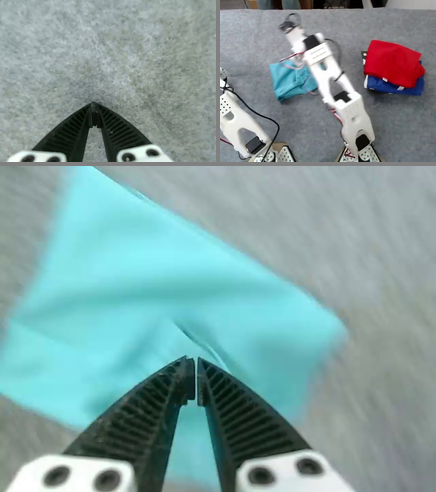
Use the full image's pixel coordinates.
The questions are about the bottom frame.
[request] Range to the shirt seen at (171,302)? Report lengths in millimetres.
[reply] It's 194 mm away.
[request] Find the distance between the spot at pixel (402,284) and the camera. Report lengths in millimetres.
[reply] I'd estimate 196 mm.
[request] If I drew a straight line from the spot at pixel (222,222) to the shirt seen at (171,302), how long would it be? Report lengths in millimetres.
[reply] Around 57 mm.
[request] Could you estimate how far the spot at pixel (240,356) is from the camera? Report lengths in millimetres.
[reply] The depth is 200 mm.
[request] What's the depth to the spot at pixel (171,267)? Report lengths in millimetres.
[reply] 190 mm from the camera.
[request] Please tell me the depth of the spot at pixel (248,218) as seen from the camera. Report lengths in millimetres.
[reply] The spot at pixel (248,218) sits about 187 mm away.
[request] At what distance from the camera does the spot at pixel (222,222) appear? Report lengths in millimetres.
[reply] About 186 mm from the camera.
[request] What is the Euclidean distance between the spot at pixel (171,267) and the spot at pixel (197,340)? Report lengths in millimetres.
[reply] My estimate is 49 mm.
